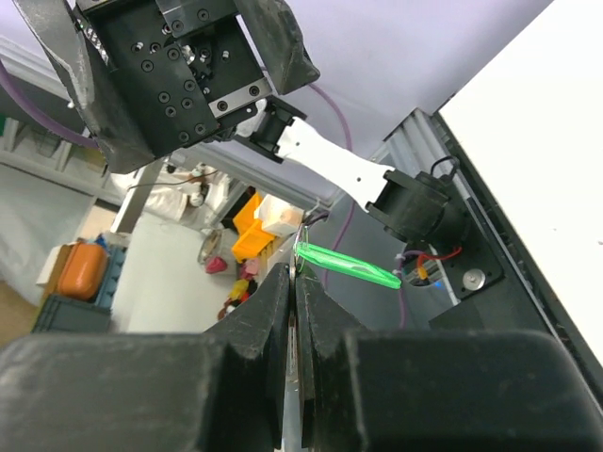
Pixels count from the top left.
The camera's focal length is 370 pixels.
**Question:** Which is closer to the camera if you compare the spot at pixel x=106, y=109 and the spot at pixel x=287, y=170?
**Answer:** The spot at pixel x=106, y=109

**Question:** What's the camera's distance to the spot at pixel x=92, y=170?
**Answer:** 109.4 inches

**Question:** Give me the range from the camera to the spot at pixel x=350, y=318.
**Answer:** 3.5 inches

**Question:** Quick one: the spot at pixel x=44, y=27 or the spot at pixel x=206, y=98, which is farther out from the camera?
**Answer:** The spot at pixel x=206, y=98

